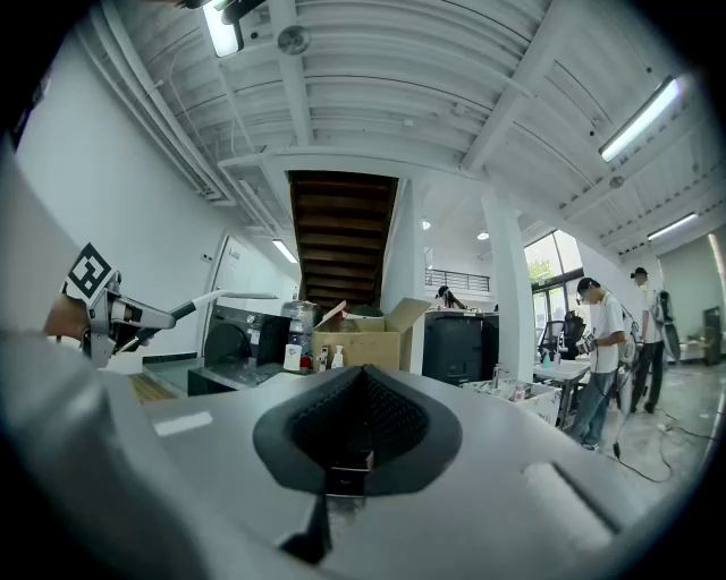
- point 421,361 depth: 3.9 feet
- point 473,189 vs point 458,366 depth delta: 0.9 feet
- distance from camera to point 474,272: 20.6 feet
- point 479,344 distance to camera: 4.3 feet
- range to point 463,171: 4.5 feet
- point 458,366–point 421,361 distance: 1.3 feet
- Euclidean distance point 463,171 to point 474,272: 19.9 feet
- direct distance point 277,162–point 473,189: 6.8 feet
